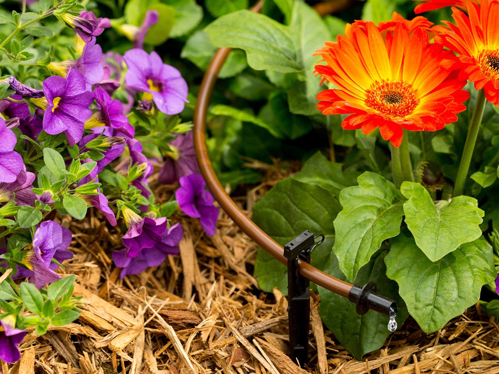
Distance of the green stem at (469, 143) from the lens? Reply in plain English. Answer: The z-distance from the camera to the green stem at (469, 143) is 40.1 cm.
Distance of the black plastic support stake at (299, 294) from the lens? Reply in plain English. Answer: The z-distance from the camera to the black plastic support stake at (299, 294) is 37.5 cm.
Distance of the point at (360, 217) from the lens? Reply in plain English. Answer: The z-distance from the camera to the point at (360, 217) is 38.7 cm.
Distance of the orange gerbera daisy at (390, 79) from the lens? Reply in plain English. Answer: The z-distance from the camera to the orange gerbera daisy at (390, 79) is 39.4 cm.
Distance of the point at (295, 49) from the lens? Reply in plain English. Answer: The z-distance from the camera to the point at (295, 49) is 49.1 cm.
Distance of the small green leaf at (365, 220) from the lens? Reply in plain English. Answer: The z-distance from the camera to the small green leaf at (365, 220) is 38.6 cm.
